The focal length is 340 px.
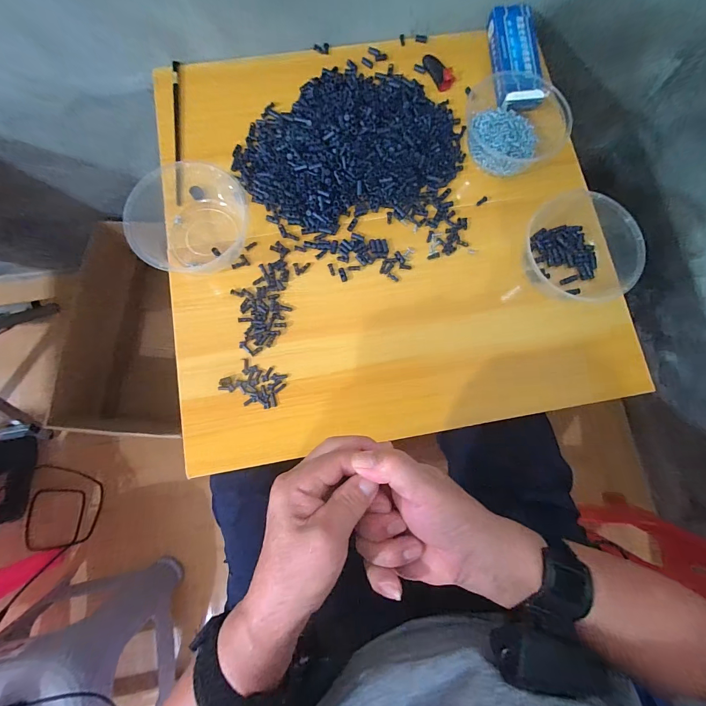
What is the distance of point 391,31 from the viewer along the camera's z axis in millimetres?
517

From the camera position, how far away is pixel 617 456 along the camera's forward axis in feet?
2.98

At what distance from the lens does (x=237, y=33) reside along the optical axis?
490mm

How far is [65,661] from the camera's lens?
1.859 ft

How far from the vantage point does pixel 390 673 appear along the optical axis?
0.25 m

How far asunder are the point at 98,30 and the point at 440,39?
19.22 inches

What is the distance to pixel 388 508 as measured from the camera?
252mm

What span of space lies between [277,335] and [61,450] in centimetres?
85.9

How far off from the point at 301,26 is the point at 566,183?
45.4 centimetres

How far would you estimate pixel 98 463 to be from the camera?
2.895 ft

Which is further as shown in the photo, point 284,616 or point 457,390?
point 457,390

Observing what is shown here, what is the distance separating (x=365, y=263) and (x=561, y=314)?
0.26 metres

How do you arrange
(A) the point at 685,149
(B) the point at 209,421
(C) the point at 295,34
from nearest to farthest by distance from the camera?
(B) the point at 209,421, (C) the point at 295,34, (A) the point at 685,149

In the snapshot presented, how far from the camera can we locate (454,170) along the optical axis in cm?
47.4

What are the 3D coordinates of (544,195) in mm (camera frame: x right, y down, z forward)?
(271, -223, 472)

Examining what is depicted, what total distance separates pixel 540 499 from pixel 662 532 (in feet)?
2.00

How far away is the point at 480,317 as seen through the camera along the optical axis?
1.434ft

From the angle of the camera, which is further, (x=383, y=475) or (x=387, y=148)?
(x=387, y=148)

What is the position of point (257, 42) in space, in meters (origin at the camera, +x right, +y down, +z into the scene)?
(-0.142, -0.466, 0.505)

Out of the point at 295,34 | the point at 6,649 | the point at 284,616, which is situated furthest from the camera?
the point at 6,649

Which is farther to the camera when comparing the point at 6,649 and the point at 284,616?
the point at 6,649

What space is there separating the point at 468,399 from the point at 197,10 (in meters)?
0.62

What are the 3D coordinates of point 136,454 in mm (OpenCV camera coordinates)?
(-574, 268, 902)
